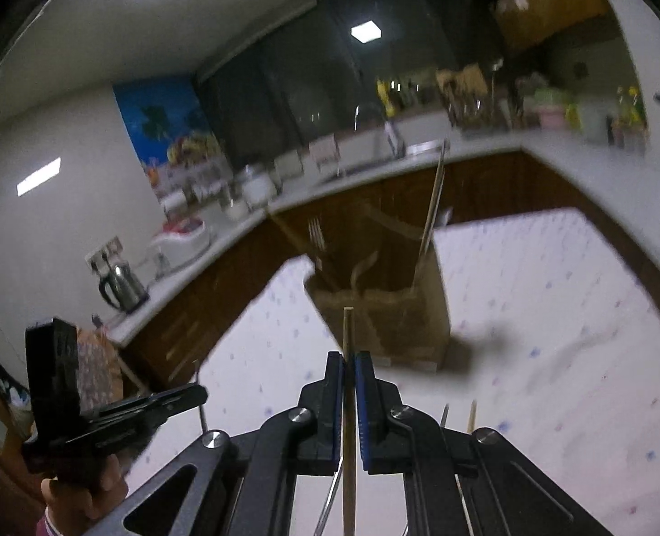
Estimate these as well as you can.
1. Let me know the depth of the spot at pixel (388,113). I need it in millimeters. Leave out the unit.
1545
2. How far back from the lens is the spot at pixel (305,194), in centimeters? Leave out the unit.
156.2
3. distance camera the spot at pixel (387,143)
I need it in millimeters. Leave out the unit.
1675
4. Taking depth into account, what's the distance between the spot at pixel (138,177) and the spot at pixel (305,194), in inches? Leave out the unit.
43.6
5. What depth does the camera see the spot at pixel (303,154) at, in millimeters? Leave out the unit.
1948
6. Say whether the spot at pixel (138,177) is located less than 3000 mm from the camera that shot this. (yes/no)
Yes.
